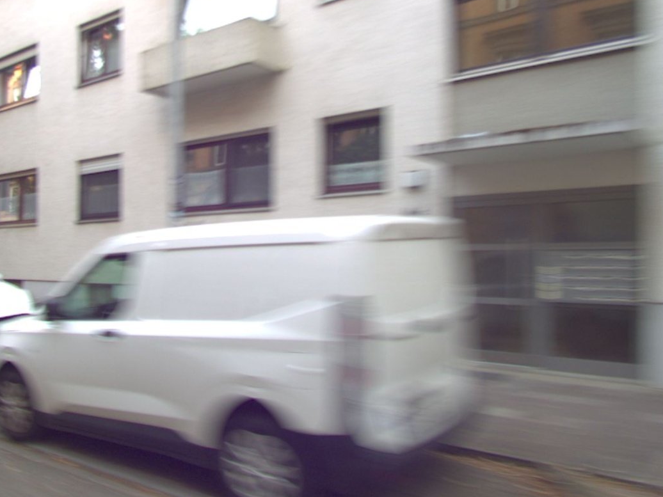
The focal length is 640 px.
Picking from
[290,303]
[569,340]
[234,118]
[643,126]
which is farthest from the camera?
[234,118]

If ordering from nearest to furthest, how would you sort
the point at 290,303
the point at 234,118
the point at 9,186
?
the point at 290,303 < the point at 234,118 < the point at 9,186

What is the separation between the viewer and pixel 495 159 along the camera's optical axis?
805 centimetres

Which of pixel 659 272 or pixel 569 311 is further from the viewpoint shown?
pixel 569 311

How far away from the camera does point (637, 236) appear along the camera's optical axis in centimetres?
728

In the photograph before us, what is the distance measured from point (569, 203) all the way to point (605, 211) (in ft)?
1.20

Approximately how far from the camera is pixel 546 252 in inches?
297

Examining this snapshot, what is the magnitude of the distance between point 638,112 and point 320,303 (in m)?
4.25

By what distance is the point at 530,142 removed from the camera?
7532mm

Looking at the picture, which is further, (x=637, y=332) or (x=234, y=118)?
(x=234, y=118)

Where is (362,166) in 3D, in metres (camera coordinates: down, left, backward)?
(-1.13, -0.40, -9.23)

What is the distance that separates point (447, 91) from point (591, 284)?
2822 mm

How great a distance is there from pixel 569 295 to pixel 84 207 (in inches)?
363

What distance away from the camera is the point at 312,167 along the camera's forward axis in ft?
30.8

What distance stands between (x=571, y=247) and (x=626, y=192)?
2.58ft

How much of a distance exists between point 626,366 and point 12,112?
1306 cm

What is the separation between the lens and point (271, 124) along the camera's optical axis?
9.88 metres

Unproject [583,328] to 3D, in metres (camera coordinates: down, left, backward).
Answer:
(0.85, -2.72, -7.54)

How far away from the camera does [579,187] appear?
757 cm

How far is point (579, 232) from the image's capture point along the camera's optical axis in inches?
298

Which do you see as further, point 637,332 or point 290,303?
point 637,332

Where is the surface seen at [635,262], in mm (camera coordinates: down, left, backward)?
(140, -3072, -7149)

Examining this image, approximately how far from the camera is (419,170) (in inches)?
333
